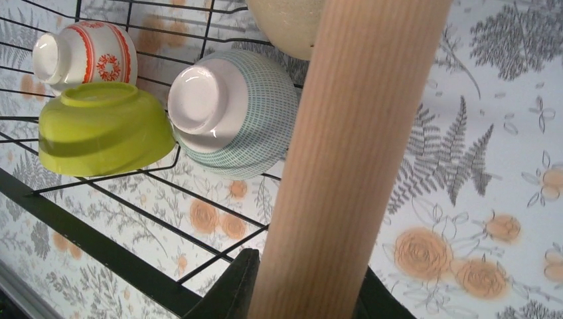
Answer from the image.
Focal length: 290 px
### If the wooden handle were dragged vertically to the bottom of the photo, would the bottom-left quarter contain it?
No

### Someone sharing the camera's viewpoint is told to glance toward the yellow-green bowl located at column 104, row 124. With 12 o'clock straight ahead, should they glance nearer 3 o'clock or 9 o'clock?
9 o'clock

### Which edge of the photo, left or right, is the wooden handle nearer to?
Right

